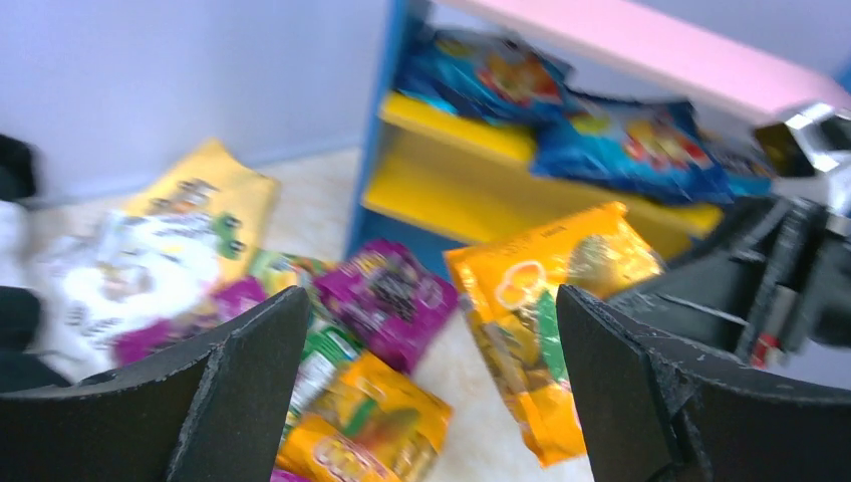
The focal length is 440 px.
(1) If the orange candy bag at (586,251) were slid sideways to the nearer side edge of the photo, which edge would it reach, right or left?
A. left
B. right
Solution: B
(2) If a crop mistakenly cut the part of the orange candy bag at (586,251) out of the photo, which half was kept, right or left?
A. left
B. right
Solution: A
